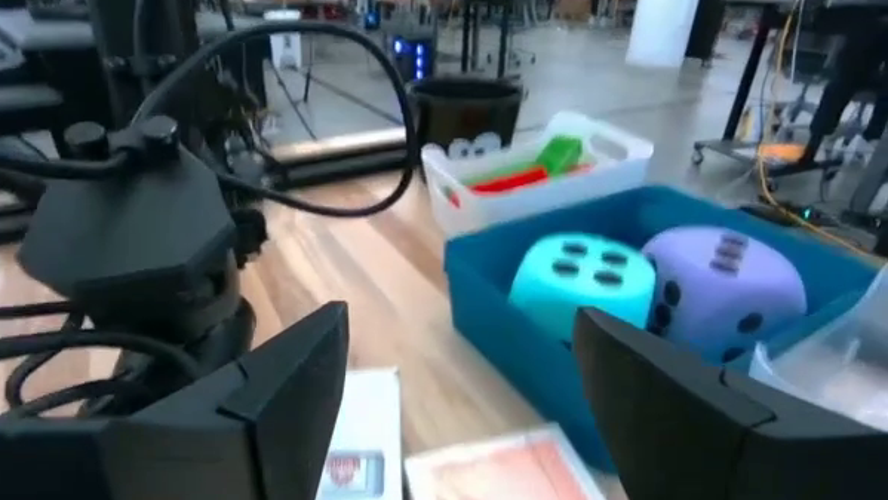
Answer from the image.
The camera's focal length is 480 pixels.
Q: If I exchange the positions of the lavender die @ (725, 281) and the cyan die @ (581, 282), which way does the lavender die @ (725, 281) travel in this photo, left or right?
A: left
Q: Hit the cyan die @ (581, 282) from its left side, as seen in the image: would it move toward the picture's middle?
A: no
